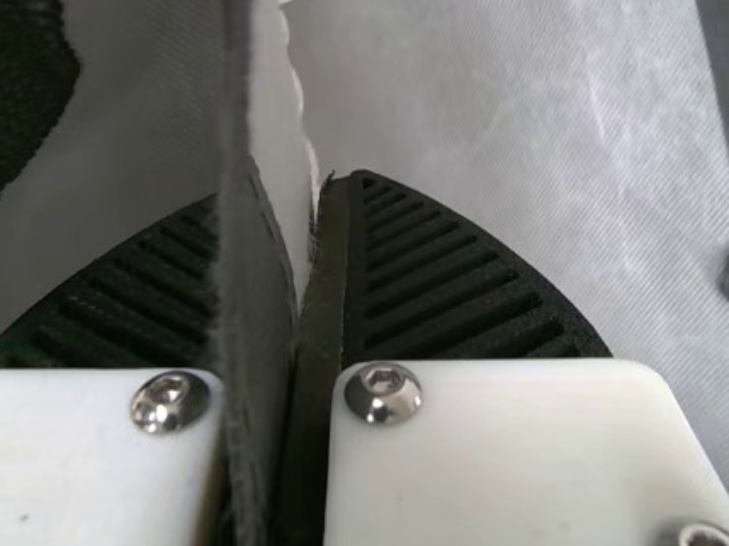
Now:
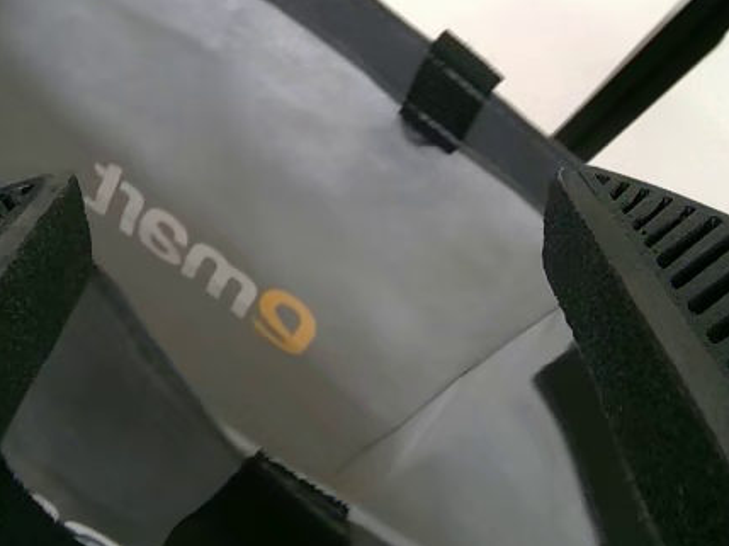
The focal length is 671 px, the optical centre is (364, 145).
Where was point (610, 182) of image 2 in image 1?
on the gripper
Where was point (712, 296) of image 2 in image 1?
on the gripper
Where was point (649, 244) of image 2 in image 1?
on the gripper
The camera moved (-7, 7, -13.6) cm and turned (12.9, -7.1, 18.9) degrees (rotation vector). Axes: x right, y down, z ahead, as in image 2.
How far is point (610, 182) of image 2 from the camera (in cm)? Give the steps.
Match in image 1: it moves with the camera, so can't triangulate
Estimated depth ≈ 10.6 cm
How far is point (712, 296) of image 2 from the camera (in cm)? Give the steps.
Match in image 1: it moves with the camera, so can't triangulate
Estimated depth ≈ 8.1 cm
